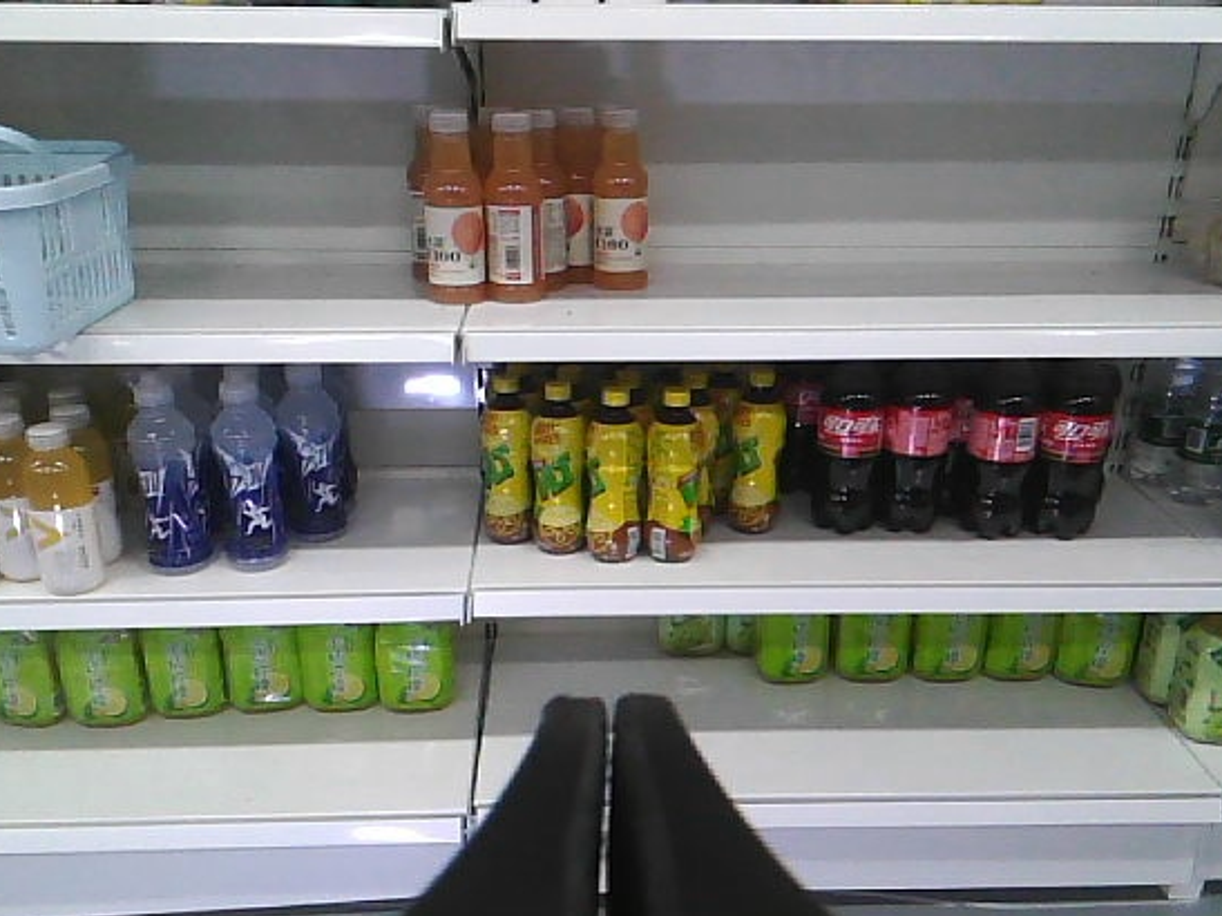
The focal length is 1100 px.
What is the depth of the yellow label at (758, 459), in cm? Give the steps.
True span ≈ 12.9 cm
Edges: (757, 506), (760, 406)
Span in pixels = √((760 − 757)² + (506 − 406)²) = 100 px
Distance = focal length × true span ÷ span in pixels = 1100 × 12.9 ÷ 100 = 141.9 cm
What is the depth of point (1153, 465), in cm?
152.6
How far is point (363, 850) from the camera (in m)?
1.310
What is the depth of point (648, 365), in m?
1.297
